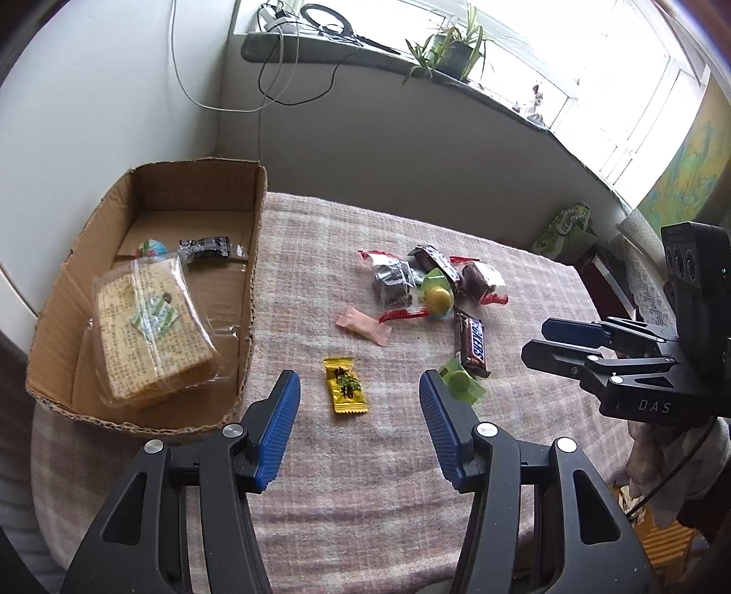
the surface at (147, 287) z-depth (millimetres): 163
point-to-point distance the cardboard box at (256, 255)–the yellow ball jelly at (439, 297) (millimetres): 177
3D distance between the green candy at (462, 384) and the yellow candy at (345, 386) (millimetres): 105
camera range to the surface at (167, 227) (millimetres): 244
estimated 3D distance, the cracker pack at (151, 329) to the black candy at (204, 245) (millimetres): 108
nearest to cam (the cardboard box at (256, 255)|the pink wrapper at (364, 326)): cardboard box
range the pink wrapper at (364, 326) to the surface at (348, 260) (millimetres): 82
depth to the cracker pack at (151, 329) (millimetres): 150
